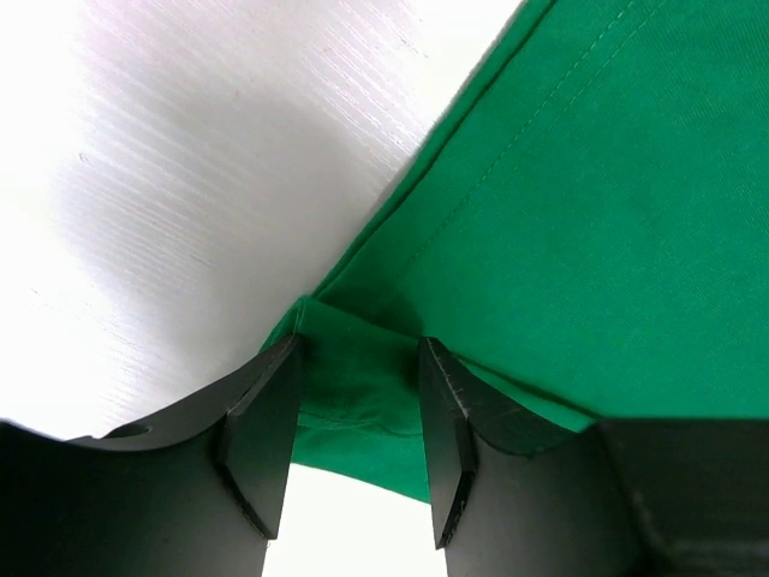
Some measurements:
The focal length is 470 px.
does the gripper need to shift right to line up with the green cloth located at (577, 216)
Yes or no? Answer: Yes.
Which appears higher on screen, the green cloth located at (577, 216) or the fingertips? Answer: The green cloth located at (577, 216).
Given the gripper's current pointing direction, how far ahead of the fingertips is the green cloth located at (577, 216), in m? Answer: 0.019 m forward.
